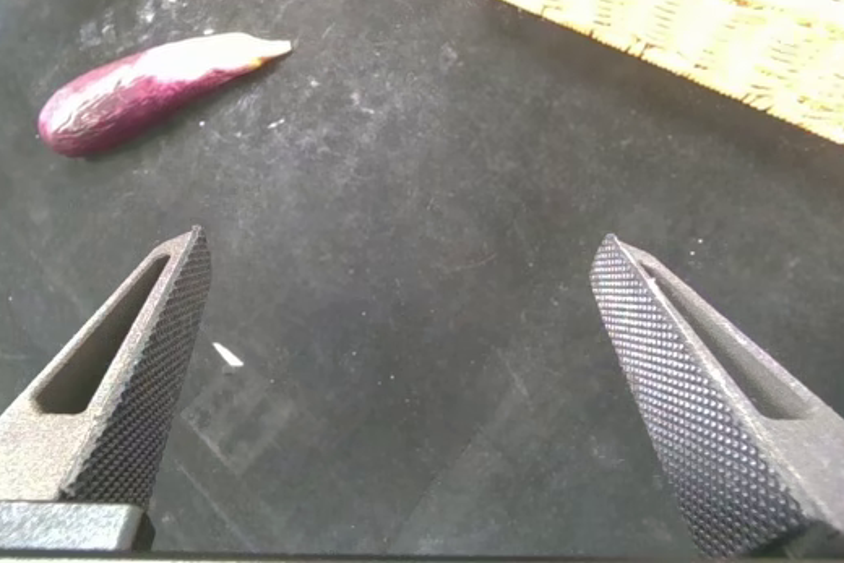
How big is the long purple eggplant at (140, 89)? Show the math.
Actual size ≈ 15.1 cm
Edge pixels: (42, 139), (248, 36)
Apparent size = sqrt((248 - 42)^2 + (139 - 36)^2) = 230 px
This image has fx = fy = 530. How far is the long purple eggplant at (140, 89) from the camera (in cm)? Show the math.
Distance from the camera = focal length * actual size / apparent size = 530 * 15.1 / 230 = 34.8 cm
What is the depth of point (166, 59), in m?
0.335
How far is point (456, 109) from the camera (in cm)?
30.9
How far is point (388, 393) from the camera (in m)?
0.274
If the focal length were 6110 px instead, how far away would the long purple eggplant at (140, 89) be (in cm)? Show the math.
Distance from the camera = focal length * actual size / apparent size = 6110 * 15.1 / 230 = 401.1 cm
